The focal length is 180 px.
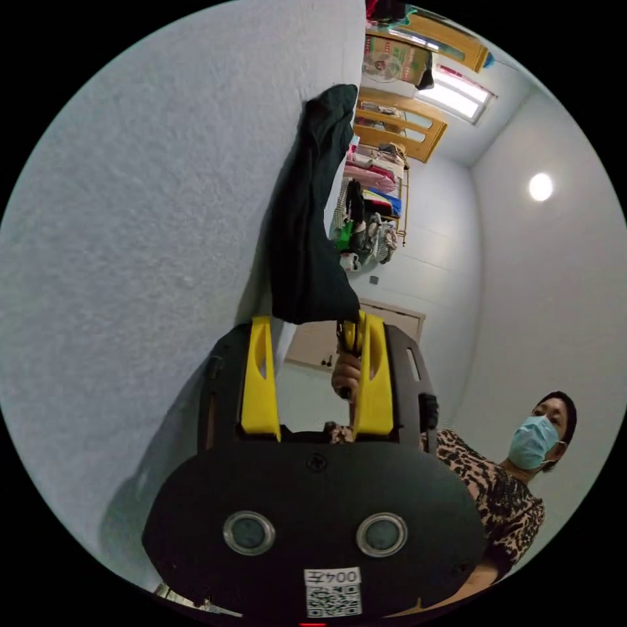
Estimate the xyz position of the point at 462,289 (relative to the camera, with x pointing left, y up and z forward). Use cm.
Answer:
(-221.3, 44.3, 223.4)

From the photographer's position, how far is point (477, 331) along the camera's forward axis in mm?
2228

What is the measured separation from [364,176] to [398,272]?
1.307 m

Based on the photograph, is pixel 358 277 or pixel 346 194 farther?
pixel 358 277

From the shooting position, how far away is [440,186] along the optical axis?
220.7 centimetres

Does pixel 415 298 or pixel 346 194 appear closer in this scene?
pixel 346 194

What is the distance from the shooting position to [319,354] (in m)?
2.375

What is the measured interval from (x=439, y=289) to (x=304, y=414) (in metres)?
2.614

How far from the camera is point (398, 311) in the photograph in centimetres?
229.1

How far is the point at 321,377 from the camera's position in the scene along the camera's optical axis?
2366mm

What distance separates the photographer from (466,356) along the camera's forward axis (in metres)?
2.252

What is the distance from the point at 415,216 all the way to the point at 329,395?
112.55 inches

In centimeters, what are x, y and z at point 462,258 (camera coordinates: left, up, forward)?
(-228.5, 92.9, 221.9)

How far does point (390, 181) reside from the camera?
5.791 feet

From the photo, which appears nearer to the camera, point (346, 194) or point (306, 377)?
point (346, 194)

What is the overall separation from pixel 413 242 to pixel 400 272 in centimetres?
50.5

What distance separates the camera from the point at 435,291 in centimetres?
226.1

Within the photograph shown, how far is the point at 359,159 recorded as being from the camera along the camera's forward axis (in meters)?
1.697

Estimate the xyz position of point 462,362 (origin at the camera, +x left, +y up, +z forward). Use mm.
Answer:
(-2262, -661, 2259)

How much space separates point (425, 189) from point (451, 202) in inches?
20.76

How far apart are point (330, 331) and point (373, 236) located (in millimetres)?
1242
